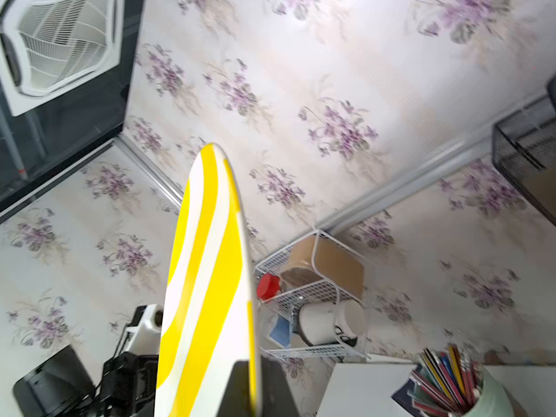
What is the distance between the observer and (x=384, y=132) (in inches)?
20.02

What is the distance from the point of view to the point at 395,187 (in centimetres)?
50.0

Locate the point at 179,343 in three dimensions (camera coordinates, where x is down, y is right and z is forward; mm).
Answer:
(68, -54, 162)

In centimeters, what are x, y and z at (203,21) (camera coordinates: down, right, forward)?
(-31.4, -13.6, 53.1)

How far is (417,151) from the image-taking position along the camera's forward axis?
19.83 inches

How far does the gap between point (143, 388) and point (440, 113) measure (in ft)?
1.685

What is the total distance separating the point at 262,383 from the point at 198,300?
0.250 feet

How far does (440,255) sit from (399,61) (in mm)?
345

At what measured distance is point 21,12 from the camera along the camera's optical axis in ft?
4.684

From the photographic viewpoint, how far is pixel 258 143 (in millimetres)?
646

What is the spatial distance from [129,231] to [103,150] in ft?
0.784

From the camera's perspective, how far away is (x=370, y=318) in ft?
2.672

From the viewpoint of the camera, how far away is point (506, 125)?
378 mm

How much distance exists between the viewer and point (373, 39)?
1.427 ft

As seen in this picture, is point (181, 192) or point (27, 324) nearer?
point (27, 324)

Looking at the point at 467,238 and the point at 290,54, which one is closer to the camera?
the point at 290,54

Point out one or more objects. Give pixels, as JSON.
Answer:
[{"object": "wire rack", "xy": [313, 263]}]

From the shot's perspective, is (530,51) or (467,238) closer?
(530,51)
